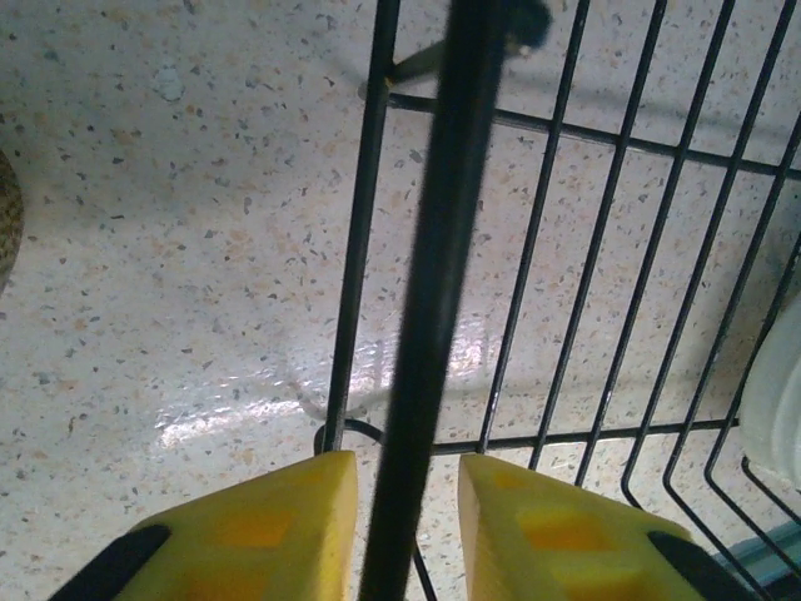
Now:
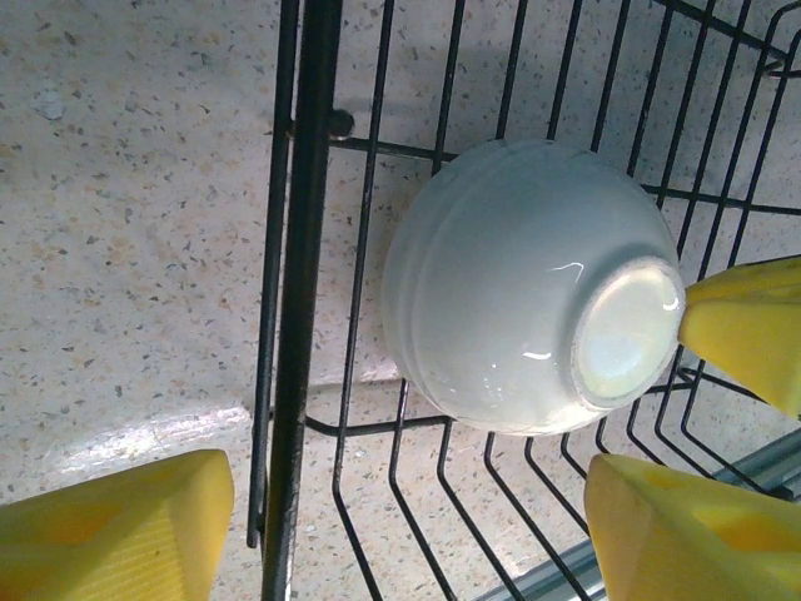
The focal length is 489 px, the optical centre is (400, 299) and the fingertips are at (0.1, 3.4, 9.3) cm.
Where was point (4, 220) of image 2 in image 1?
[124, 215]
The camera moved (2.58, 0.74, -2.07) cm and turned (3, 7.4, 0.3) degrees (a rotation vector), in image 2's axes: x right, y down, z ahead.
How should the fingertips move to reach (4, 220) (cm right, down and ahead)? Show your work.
In image 1: (124, 215)
Lens distortion: small, but the shift is too small to rely on once the turn is undone
Depth by eye: about 14.4 cm
Right of the camera: about -11.8 cm
Down from the camera: about -2.4 cm
From the fingertips = (right, down, depth) - fingertips = (-11.8, -2.4, 14.4) - (0.1, 3.4, 9.3) = (-11.9, -5.8, 5.1) cm
Would the fingertips close on that exact spot? no
